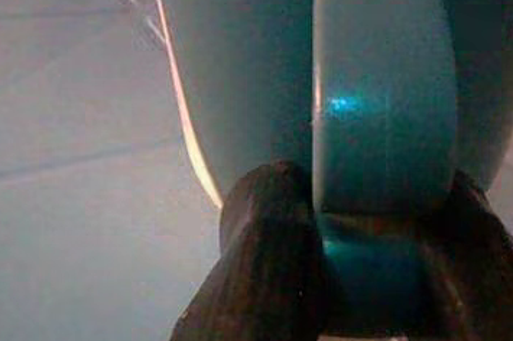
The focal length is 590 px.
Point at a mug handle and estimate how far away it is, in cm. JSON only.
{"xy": [385, 85], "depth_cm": 6.2}
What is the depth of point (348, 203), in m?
0.068
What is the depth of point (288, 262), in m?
0.067
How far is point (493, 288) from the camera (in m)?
0.065
